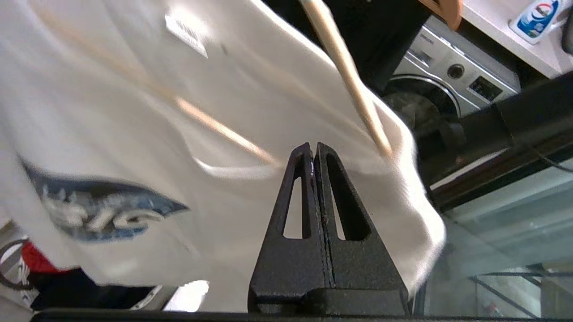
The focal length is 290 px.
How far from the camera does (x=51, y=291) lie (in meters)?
0.72

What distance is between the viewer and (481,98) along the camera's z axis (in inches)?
41.36

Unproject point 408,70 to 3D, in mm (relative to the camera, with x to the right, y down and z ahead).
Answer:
(458, -357, 1085)

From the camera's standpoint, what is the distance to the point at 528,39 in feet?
3.30

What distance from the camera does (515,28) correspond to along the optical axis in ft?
3.28

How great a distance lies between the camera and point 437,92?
1101 mm

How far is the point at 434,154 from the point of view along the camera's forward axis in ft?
1.36

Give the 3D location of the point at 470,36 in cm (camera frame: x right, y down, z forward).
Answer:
(64.8, -45.2, 100.8)

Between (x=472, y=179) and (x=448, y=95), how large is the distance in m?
0.41

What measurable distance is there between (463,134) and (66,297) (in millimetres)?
935

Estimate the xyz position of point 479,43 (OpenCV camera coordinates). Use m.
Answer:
(0.683, -0.432, 1.013)

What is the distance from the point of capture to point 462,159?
405mm

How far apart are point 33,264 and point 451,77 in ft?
4.57

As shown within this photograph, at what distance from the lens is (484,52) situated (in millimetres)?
1016

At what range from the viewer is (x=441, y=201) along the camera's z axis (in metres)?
1.39

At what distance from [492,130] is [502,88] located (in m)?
0.82
